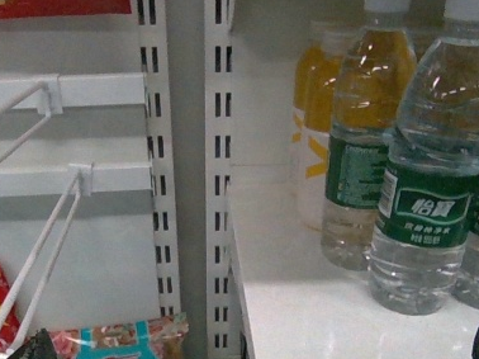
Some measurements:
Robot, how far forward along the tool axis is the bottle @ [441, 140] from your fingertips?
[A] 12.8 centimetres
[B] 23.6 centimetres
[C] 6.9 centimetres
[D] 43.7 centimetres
B
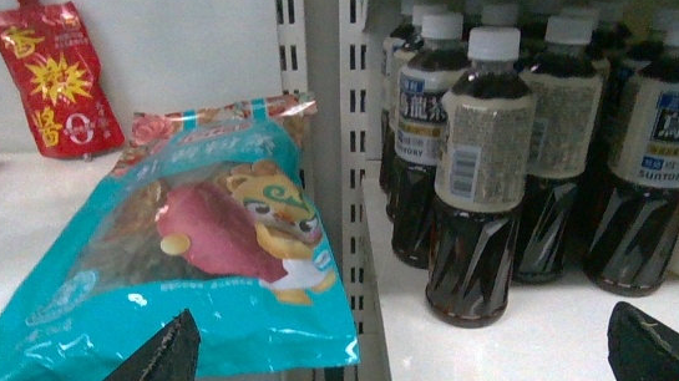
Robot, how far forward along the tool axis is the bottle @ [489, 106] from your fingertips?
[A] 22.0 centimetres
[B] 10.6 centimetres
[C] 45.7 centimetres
A
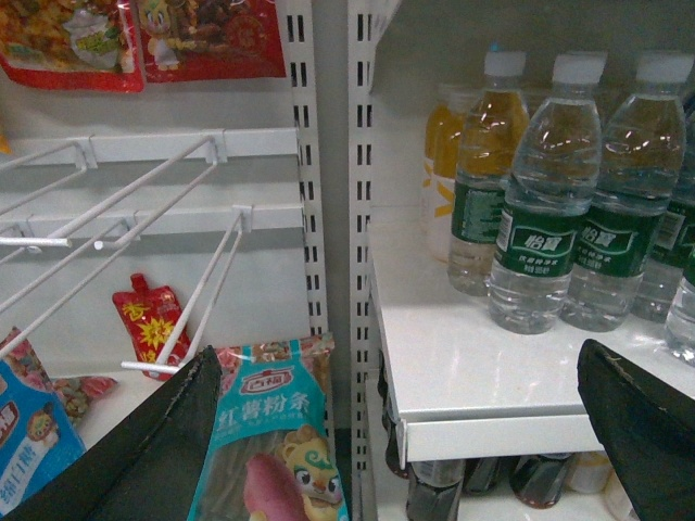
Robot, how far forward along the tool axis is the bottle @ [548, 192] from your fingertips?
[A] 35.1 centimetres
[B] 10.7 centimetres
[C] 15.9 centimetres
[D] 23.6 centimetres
D
